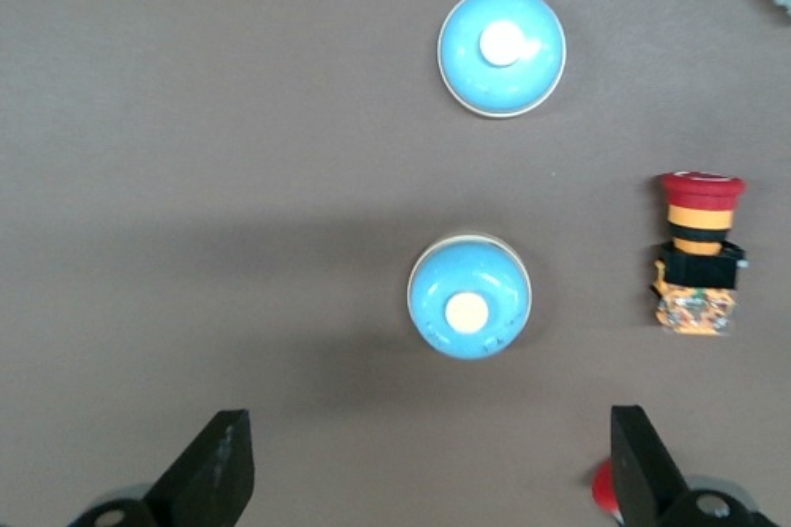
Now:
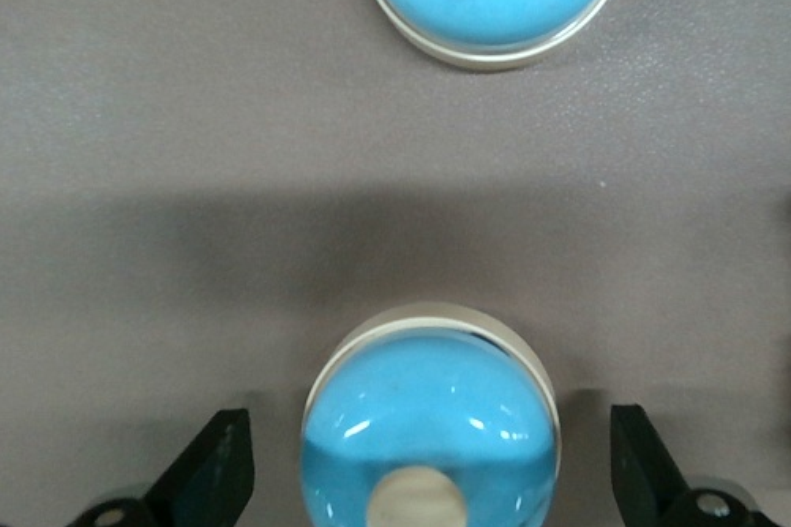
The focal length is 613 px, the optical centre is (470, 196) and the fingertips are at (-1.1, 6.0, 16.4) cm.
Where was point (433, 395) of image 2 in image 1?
[473, 267]
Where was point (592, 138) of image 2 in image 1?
[548, 151]
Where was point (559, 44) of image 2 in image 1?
[533, 108]
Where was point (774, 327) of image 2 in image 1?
[634, 245]
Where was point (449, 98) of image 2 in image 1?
[480, 130]
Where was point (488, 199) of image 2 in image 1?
[498, 181]
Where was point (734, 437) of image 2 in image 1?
[616, 299]
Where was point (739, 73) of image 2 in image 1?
[619, 121]
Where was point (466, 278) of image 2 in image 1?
[486, 218]
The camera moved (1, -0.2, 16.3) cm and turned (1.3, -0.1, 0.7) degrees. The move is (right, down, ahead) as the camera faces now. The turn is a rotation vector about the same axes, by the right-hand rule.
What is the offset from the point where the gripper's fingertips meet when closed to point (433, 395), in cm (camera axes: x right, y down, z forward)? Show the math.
In image 1: (473, 267)
Lens distortion: small
Without the rotation = (473, 267) rotated by (-1.3, 0.1, -0.7) degrees = (475, 281)
Parallax in y = 281 - 395 = -114 px
Pixels from centre = 281 - 196 = 85 px
Depth = (focal length * move down - pixels from centre * move ahead) / parallax = (613 * (-0.2) - 85 * 16.3) / (-114) = (-122.6 - 1385.5) / (-114) = -1508.1 / (-114) = 13.2 cm
Right of the camera = (x - centre x) * depth / focal length = (433 - 470) * 13.2 / 613 = -0.8 cm
Down from the camera = (y - centre y) * depth / focal length = (395 - 196) * 13.2 / 613 = 4.3 cm
Offset = (right, down, depth) - fingertips = (-0.8, 4.3, 13.2) - (-1.1, 6.0, 16.4) = (0.3, -1.7, -3.2) cm
Would closing now pinch that exact spot? no
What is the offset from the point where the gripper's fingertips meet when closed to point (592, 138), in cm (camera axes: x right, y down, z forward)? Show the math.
In image 1: (548, 151)
Lens distortion: small
Without the rotation = (548, 151) rotated by (-1.3, 0.1, -0.7) degrees = (549, 164)
Parallax in x = 549 - 592 = -43 px
Pixels from centre = 549 - 470 = 79 px
Depth = (focal length * move right - pixels from centre * move ahead) / parallax = (613 * 1 - 79 * 16.3) / (-43) = (613 - 1287.7) / (-43) = -674.7 / (-43) = 15.7 cm
Right of the camera = (x - centre x) * depth / focal length = (592 - 470) * 15.7 / 613 = 3.1 cm
Down from the camera = (y - centre y) * depth / focal length = (138 - 196) * 15.7 / 613 = -1.5 cm
Offset = (right, down, depth) - fingertips = (3.1, -1.5, 15.7) - (-1.1, 6.0, 16.4) = (4.2, -7.5, -0.7) cm
Would closing now pinch that exact spot? no
